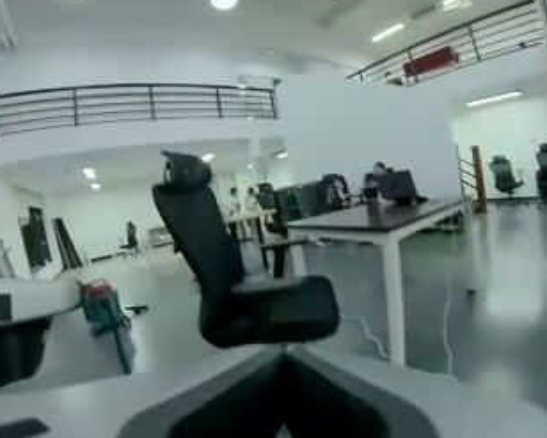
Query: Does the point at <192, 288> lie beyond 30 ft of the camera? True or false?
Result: false
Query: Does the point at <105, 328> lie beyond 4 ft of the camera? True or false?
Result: true
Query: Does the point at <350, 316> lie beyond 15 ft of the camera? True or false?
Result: false
